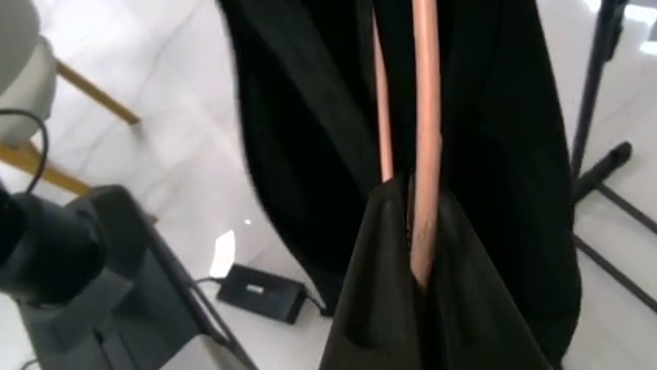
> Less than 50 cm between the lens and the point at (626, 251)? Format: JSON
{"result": false}
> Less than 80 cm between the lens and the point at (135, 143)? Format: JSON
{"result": false}
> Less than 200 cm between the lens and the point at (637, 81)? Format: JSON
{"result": true}
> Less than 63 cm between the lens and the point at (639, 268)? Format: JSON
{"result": false}
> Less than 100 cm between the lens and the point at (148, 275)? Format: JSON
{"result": true}
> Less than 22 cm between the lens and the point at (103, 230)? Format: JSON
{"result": false}
